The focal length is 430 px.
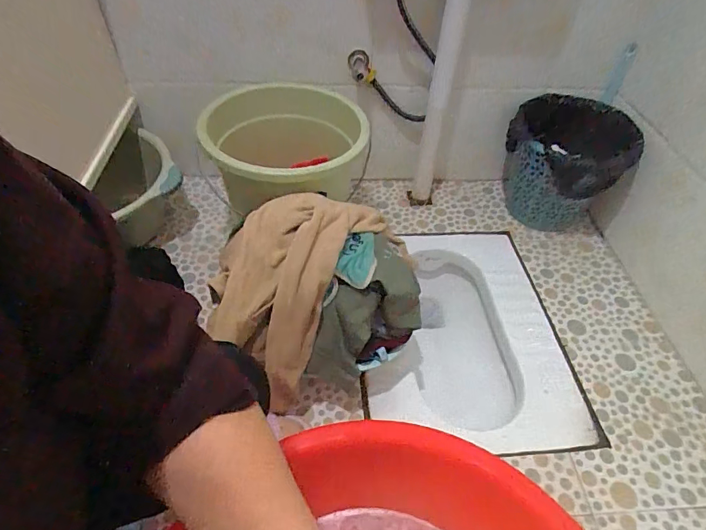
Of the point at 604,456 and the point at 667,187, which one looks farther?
the point at 667,187

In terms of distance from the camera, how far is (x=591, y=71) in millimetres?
957

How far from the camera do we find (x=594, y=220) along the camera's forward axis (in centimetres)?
99.7

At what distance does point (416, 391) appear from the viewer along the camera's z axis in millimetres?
781

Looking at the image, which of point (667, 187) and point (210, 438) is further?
point (667, 187)

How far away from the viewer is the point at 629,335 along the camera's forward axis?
0.864 metres

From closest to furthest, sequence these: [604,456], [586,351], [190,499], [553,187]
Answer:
[190,499]
[604,456]
[586,351]
[553,187]

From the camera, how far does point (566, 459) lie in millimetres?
700

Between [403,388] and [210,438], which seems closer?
[210,438]

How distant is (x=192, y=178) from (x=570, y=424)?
0.990 m

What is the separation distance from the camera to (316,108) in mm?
910

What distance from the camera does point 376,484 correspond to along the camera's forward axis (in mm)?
589

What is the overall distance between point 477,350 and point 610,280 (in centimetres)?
34.5

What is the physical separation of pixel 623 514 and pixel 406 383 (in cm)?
38.0

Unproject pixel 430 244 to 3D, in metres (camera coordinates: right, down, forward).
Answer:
(0.188, -0.049, 1.037)

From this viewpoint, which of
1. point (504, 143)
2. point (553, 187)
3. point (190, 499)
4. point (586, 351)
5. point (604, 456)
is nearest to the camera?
point (190, 499)

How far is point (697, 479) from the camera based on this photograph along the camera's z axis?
2.233ft

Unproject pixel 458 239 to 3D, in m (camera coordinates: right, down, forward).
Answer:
(0.259, -0.063, 1.040)

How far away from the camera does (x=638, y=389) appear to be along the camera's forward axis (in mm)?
783

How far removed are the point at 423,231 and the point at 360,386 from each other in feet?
1.432

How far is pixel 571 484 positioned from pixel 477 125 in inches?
31.11

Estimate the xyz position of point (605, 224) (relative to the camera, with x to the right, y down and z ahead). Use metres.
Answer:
(0.588, -0.093, 0.989)

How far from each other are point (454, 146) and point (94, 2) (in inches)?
32.70
